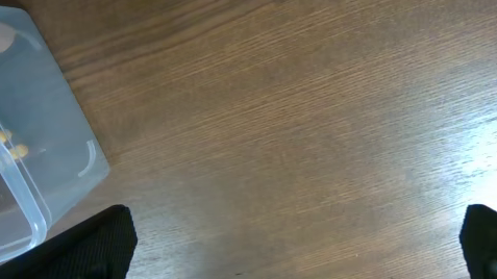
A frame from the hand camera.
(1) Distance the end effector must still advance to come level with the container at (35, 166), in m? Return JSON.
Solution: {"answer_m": 0.121}
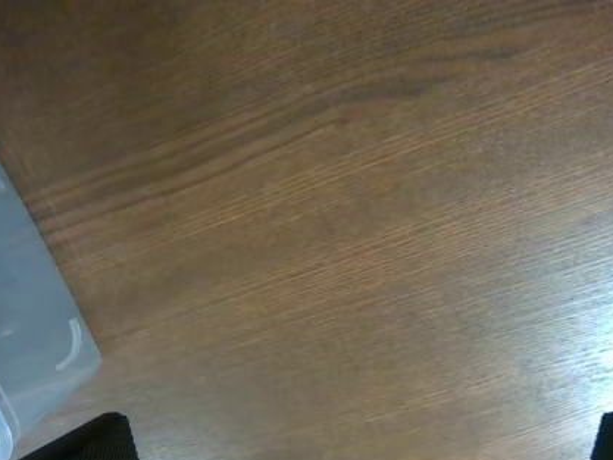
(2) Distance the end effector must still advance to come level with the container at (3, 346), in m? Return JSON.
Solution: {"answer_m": 0.129}
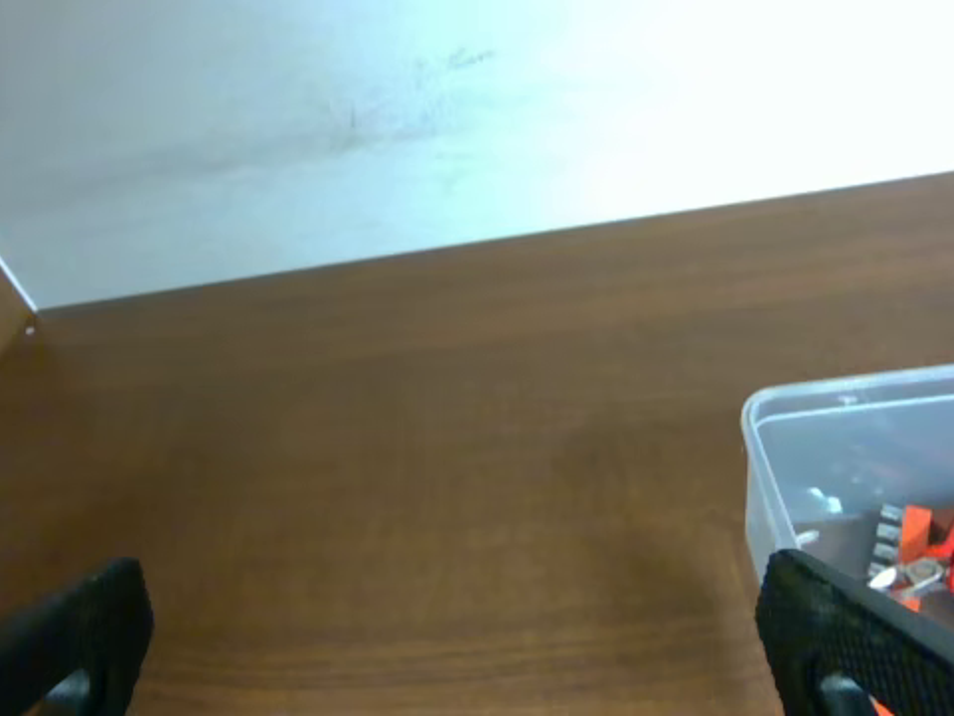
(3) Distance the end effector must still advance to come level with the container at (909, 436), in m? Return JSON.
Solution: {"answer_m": 0.189}
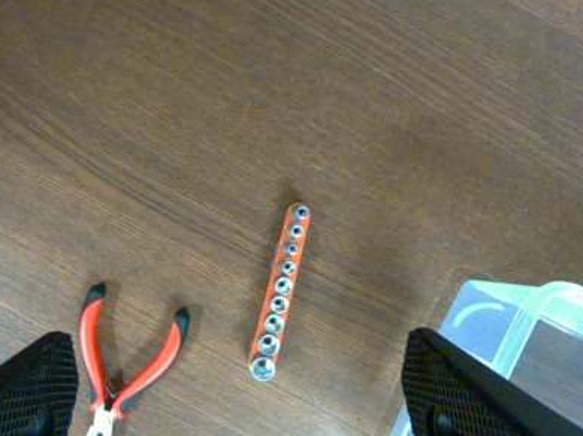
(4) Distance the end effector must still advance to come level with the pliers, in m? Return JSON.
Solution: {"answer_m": 0.155}
